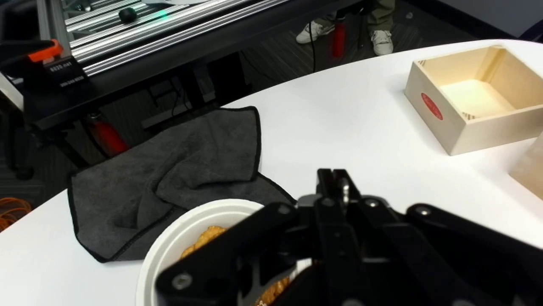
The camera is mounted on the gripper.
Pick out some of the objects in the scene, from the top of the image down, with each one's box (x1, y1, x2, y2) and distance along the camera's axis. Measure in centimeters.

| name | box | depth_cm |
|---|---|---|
| white sneaker | [296, 21, 335, 44] | 193.7 |
| white sneaker | [371, 30, 393, 56] | 172.7 |
| light wooden box | [405, 45, 543, 155] | 45.9 |
| dark gray cloth | [68, 107, 293, 262] | 40.4 |
| orange cable | [0, 197, 31, 232] | 140.1 |

